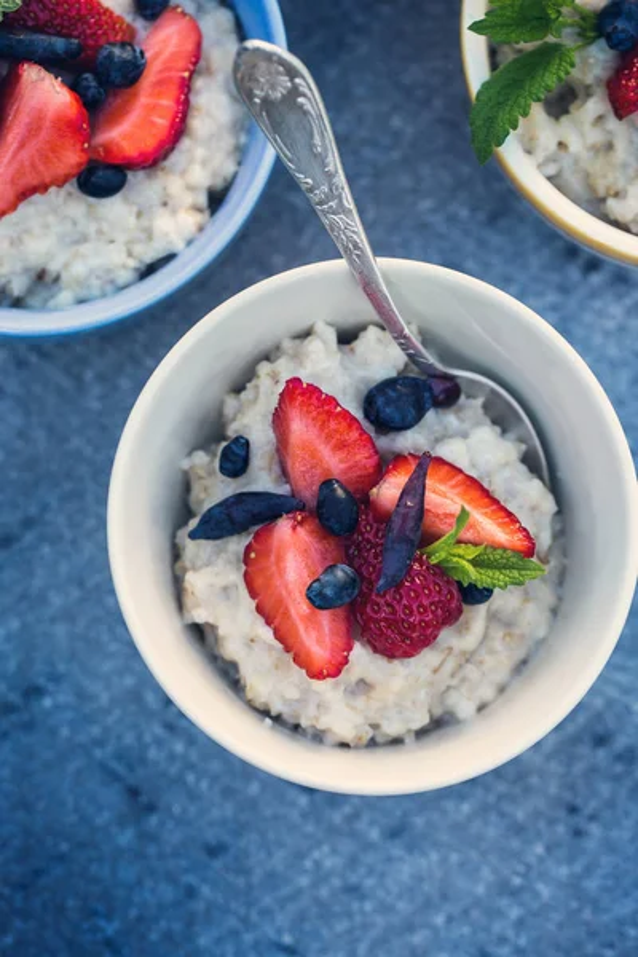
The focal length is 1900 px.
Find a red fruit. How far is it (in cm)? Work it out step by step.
Pixel: (450, 504)
Edges: (383, 476), (535, 543)
Size in pixels = √((535 − 383)² + (543 − 476)²) = 166 px
Real size ≈ 3.8 cm
Distance = focal length × real size / size in pixels = 1900 × 3.8 / 166 = 43.5 cm
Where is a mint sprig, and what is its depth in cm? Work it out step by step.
Pixel: (480, 562)
Edges: (428, 546), (539, 576)
Size in pixels = √((539 − 428)² + (576 − 546)²) = 115 px
Real size ≈ 2.6 cm
Distance = focal length × real size / size in pixels = 1900 × 2.6 / 115 = 43.0 cm
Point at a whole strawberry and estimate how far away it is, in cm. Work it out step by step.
Pixel: (402, 602)
Edges: (358, 527), (429, 643)
Size in pixels = √((429 − 358)² + (643 − 527)²) = 136 px
Real size ≈ 3.1 cm
Distance = focal length × real size / size in pixels = 1900 × 3.1 / 136 = 43.3 cm
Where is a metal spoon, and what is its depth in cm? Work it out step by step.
Pixel: (340, 216)
Edges: (241, 47), (547, 484)
Size in pixels = √((547 − 241)² + (484 − 47)²) = 533 px
Real size ≈ 12.3 cm
Distance = focal length × real size / size in pixels = 1900 × 12.3 / 533 = 43.8 cm
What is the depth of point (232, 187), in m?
0.497
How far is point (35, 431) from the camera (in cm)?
53.5
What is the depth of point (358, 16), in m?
0.533
